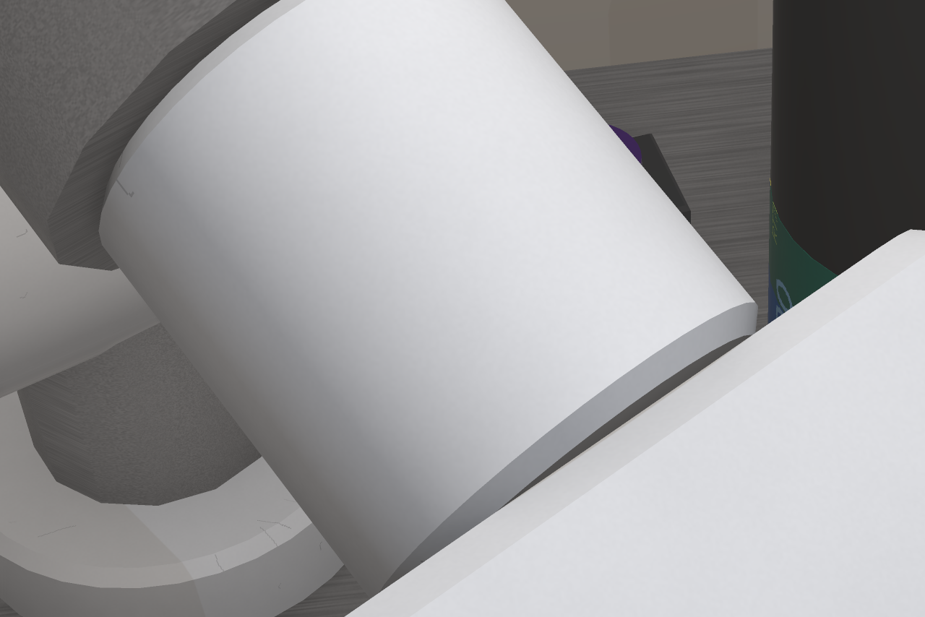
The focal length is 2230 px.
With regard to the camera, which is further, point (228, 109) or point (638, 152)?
point (638, 152)

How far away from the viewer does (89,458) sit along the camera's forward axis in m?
0.630

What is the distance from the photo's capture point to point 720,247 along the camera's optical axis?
75.4cm

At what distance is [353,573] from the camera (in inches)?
11.40

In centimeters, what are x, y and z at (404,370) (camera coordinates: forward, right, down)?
(26.9, -0.7, 0.7)

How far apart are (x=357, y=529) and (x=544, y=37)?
74.2cm

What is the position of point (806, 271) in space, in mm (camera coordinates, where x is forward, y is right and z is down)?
(521, 80, -9)

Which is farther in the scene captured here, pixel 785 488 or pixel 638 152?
pixel 638 152

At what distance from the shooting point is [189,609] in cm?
63.1

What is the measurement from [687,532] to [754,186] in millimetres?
517

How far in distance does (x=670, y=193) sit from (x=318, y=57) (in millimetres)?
445

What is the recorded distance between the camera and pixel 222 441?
2.084 feet

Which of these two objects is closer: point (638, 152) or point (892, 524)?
point (892, 524)

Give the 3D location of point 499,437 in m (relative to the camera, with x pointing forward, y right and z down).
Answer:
(0.265, 0.004, 0.015)

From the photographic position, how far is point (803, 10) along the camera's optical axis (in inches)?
18.70

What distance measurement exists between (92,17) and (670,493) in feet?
0.303

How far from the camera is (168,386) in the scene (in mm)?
612

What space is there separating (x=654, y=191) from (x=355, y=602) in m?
0.383

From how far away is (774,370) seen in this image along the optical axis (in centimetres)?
28.3

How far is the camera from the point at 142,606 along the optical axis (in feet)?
2.062
